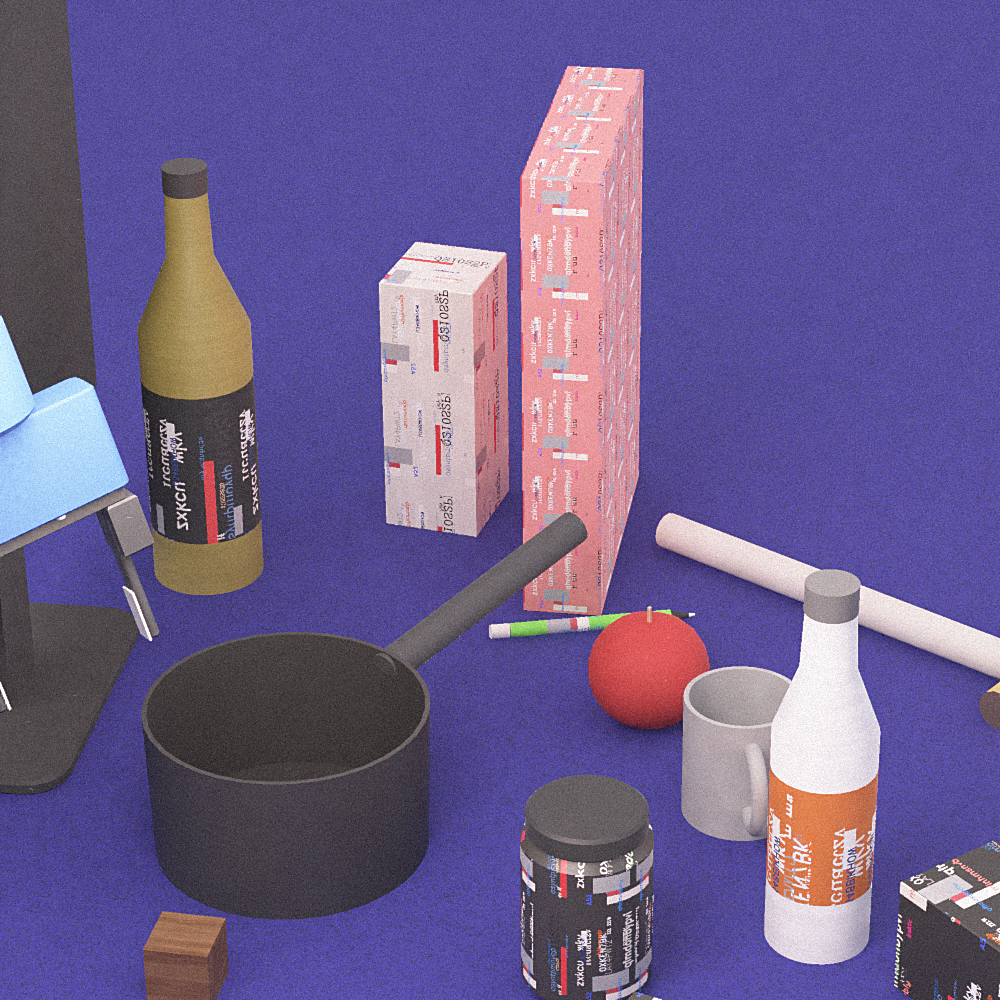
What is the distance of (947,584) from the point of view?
2134mm

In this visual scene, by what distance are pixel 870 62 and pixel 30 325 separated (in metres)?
1.24

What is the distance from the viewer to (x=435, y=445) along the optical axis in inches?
85.68

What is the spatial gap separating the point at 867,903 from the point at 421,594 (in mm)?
487

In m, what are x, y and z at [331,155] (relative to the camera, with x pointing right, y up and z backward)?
(-0.155, 0.317, -2.848)

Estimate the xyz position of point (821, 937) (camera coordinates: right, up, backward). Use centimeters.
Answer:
(18.1, -24.6, -174.4)

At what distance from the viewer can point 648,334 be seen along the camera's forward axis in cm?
249.8

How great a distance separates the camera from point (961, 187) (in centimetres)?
276.5

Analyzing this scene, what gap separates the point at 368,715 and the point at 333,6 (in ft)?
4.80

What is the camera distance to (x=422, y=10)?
3.20m

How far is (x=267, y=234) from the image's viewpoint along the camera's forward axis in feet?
8.82

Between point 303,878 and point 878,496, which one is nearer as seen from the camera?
point 303,878

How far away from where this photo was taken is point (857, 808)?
1709mm

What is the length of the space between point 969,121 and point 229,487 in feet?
3.54

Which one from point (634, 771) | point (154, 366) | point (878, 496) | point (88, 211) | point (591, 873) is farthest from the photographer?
point (88, 211)

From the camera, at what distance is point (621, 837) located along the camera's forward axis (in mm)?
1667

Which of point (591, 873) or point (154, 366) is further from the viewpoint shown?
point (154, 366)
